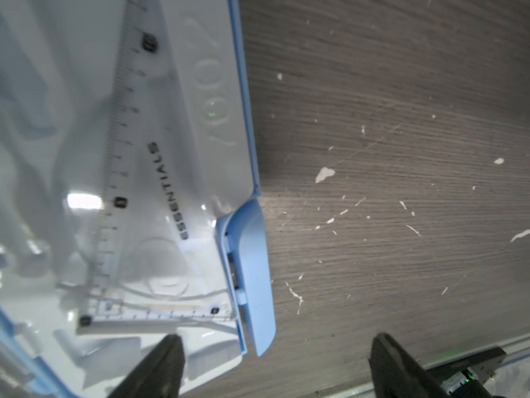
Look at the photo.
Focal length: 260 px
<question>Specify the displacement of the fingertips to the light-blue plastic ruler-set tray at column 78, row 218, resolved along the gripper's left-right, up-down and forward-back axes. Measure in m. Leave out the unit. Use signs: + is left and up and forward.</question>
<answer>(0.062, 0.046, 0.011)</answer>
